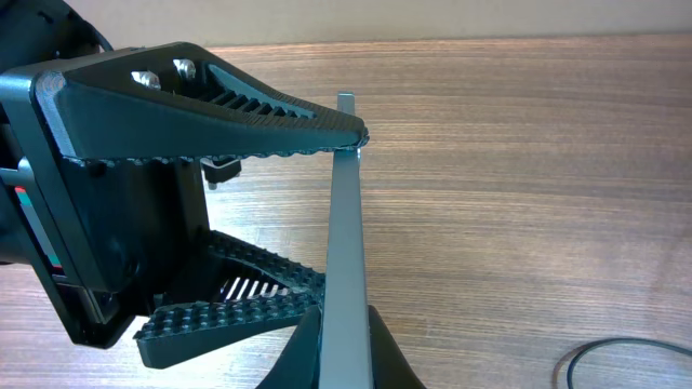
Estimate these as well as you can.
Prompt: From the camera's point of view, is the surface at (43,24) or the surface at (390,86) farther away?
Response: I'd go with the surface at (390,86).

Prompt: Which one is closer to the lens, the surface at (162,270) or the surface at (173,49), in this image?
Response: The surface at (173,49) is in front.

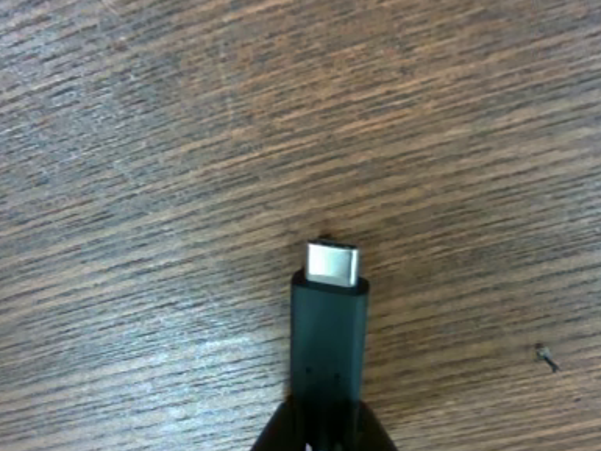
Prompt: Which one is closer to the lens, the surface at (489,434) or the surface at (53,10), in this image?
Response: The surface at (53,10) is in front.

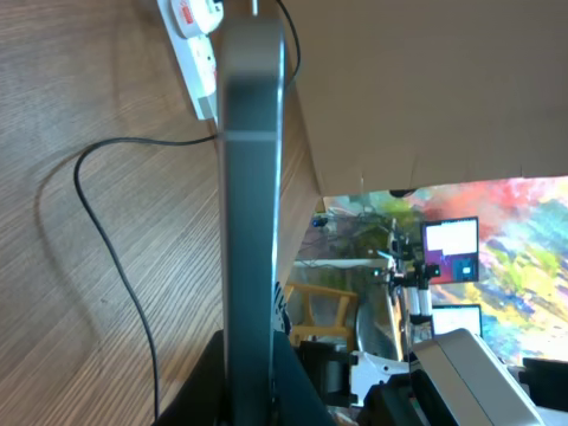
Prompt: Which one is closer to the lens, the surface at (378,227) or the surface at (46,97), in this image?
Response: The surface at (46,97) is in front.

